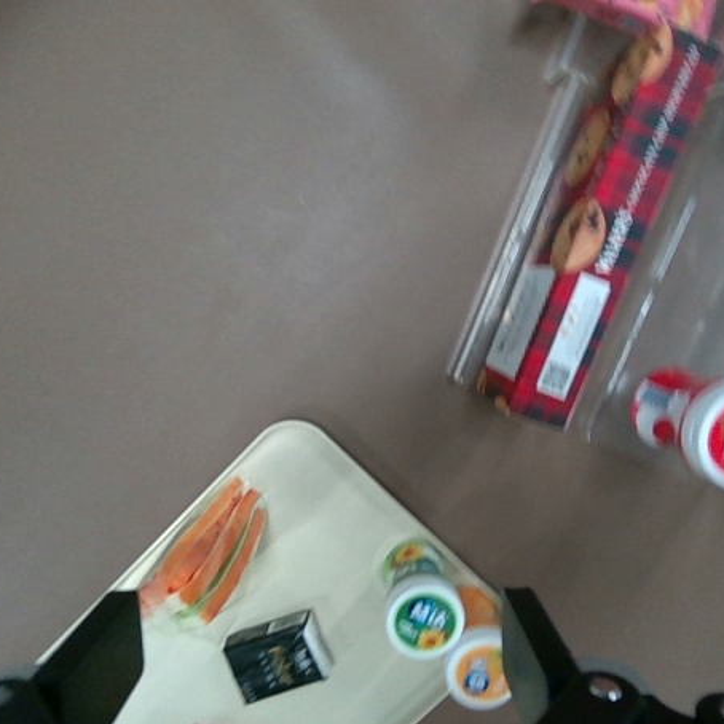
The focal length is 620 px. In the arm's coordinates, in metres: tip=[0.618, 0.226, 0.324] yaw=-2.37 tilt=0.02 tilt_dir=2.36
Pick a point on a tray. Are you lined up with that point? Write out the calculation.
Tray: pixel (326, 535)
Going straight down, the gripper lands at: (355, 388)
Gap right in the image ≈ -0.026 m
Gap up in the image ≈ -0.120 m
Image right, in the arm's axes = (cos(yaw), sin(yaw)) = (cos(-2.37), sin(-2.37)) = (-0.717, -0.697)
Image up, in the arm's axes = (-sin(yaw), cos(yaw)) = (0.697, -0.717)
Move = gap right × image right + gap up × image up = -0.026 × (-0.717, -0.697) + (-0.120) × (0.697, -0.717) = (-0.065, 0.104) m
Target = tip + move = (0.618, 0.226) + (-0.065, 0.104) = (0.553, 0.330) m
Length of the move = √((-0.065)² + 0.104²) = 0.123 m
Lined up (within 0.02 m)? 0.123 ≥ 0.02, so no
